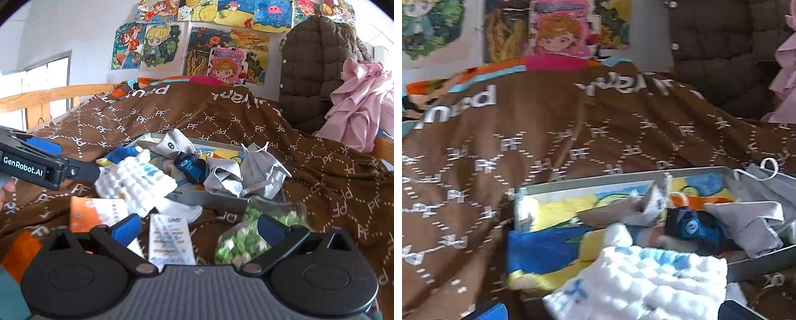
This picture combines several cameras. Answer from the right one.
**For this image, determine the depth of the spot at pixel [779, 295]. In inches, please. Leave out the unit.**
11.0

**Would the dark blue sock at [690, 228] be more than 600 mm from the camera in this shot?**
no

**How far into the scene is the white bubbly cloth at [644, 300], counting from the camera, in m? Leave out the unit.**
0.225

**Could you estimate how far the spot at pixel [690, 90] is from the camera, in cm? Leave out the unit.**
74.0

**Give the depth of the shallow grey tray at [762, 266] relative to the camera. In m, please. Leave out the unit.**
0.299

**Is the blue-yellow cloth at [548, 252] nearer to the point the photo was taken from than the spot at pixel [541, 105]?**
yes

